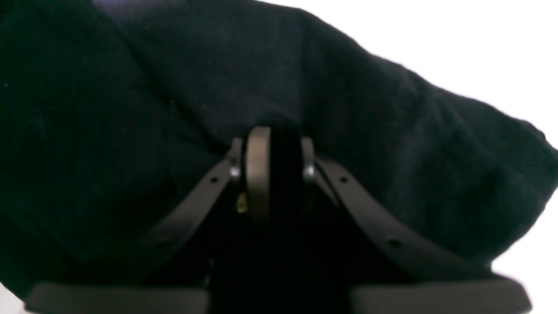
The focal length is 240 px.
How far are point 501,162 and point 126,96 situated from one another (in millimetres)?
180

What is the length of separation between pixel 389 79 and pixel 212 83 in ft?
0.27

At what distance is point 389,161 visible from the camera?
10.9 centimetres

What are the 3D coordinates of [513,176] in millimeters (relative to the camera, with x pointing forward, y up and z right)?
(106, -9, 105)

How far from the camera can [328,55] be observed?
116 mm

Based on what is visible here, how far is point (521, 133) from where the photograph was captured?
0.365 ft

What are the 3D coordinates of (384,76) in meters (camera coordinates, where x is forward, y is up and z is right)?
(0.111, 0.038, 0.049)

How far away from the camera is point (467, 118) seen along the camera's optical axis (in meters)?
0.11

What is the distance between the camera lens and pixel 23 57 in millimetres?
115

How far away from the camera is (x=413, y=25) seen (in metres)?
0.14

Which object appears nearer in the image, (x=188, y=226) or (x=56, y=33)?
(x=188, y=226)

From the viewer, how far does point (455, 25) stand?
135 millimetres

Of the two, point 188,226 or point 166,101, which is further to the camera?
point 166,101

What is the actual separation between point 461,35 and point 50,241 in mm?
233

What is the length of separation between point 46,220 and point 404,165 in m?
0.16

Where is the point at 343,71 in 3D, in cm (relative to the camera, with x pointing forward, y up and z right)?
(11.4, 4.1, 3.1)

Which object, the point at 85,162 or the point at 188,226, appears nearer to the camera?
the point at 188,226

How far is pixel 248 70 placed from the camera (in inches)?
4.61

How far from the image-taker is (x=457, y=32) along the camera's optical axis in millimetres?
134

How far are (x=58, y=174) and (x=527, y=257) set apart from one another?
0.23m

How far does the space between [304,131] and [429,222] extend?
0.07 m
